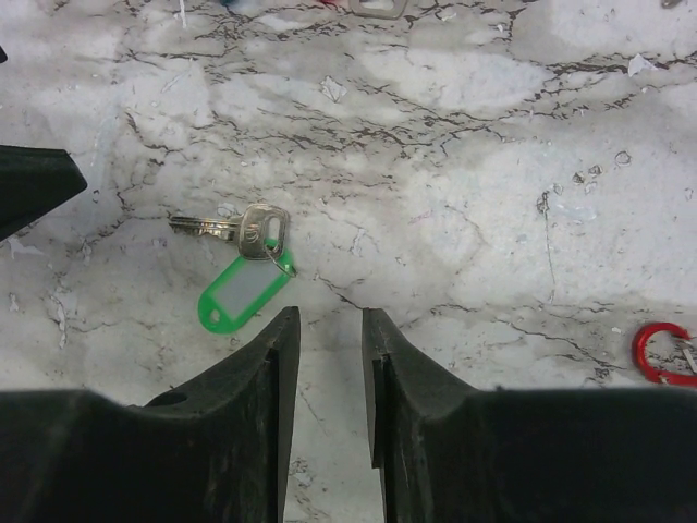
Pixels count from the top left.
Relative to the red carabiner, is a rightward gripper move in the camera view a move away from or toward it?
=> Toward.
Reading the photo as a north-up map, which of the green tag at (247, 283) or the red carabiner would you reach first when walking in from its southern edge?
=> The red carabiner.
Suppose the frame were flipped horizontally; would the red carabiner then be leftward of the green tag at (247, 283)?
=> Yes.
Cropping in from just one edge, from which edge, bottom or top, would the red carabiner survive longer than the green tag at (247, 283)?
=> Top.
